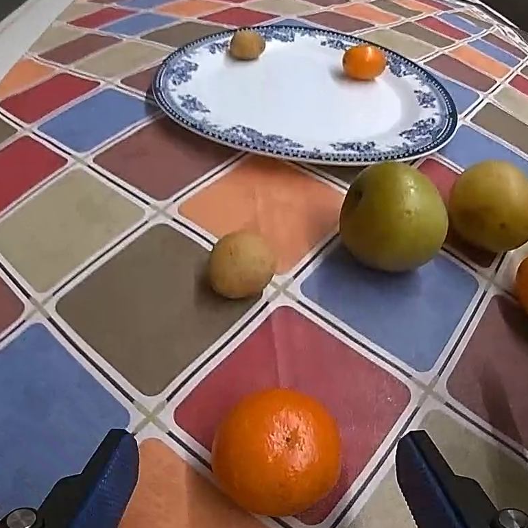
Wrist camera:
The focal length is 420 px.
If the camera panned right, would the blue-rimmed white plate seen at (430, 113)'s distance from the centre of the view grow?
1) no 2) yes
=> 1
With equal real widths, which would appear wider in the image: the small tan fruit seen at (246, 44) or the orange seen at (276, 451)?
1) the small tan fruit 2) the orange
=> 2
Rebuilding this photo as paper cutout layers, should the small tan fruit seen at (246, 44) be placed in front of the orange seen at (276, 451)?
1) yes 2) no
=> 2
